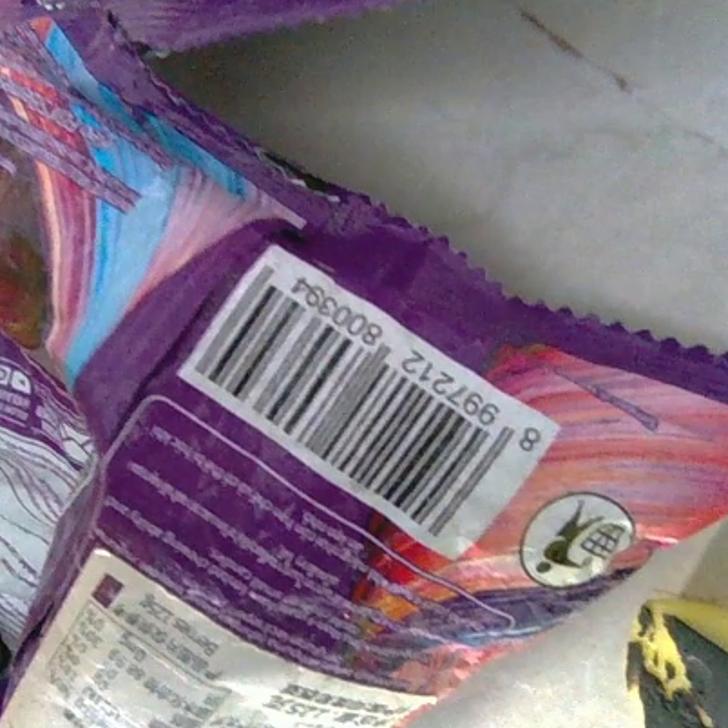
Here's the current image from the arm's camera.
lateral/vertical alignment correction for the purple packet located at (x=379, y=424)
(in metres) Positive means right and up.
[+0.011, +0.035]

